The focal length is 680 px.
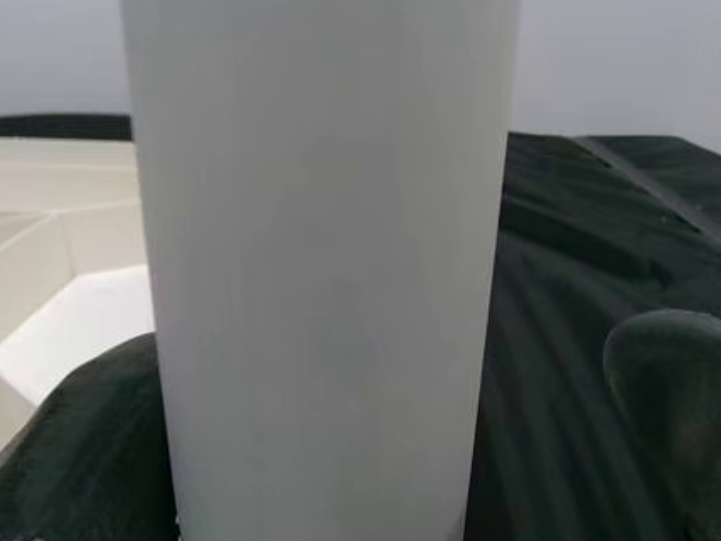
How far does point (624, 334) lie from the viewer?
0.093m

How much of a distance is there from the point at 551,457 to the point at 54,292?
0.210 metres

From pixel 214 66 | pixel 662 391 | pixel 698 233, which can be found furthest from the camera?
pixel 698 233

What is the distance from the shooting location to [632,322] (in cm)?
9.4

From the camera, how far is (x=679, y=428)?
3.11 inches

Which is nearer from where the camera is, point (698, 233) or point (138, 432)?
point (138, 432)

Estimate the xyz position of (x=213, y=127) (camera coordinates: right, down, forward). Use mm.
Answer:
(-12, -12, 57)

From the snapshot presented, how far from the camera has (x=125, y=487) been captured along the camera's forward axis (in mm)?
64

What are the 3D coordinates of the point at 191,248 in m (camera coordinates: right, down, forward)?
(-0.015, -0.002, 0.061)

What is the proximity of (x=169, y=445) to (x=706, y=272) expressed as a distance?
1.070ft

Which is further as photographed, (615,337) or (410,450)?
(615,337)

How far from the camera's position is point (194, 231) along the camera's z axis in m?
0.060

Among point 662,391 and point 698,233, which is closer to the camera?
point 662,391

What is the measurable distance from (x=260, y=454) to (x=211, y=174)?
27 mm

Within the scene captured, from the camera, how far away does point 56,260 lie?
300 mm

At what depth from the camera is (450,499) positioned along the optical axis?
0.244 feet

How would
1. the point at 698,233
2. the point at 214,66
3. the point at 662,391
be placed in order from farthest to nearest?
1. the point at 698,233
2. the point at 662,391
3. the point at 214,66

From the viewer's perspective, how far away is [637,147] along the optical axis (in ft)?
1.778

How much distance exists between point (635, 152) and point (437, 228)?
1.713 ft

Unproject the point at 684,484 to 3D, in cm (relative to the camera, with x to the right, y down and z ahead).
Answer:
(3.7, 2.4, 7.8)

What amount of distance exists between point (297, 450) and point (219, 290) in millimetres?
17

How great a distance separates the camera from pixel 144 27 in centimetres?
5.8
